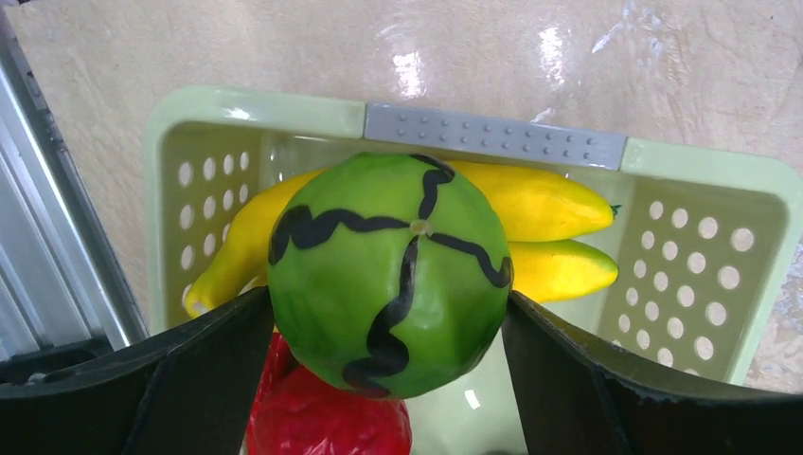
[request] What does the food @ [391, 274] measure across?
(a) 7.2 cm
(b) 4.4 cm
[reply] a
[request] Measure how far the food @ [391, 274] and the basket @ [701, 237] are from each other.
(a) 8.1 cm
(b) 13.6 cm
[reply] b
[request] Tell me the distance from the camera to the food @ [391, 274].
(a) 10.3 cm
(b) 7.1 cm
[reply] a
